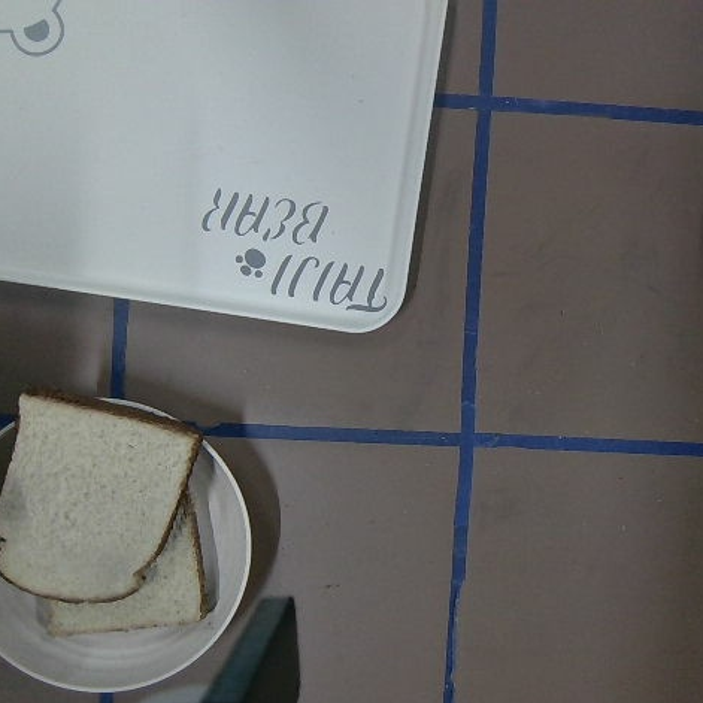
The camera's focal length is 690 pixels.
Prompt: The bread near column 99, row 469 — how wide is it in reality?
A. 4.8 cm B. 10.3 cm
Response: B.

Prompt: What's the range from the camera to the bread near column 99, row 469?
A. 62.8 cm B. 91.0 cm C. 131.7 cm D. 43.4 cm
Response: D.

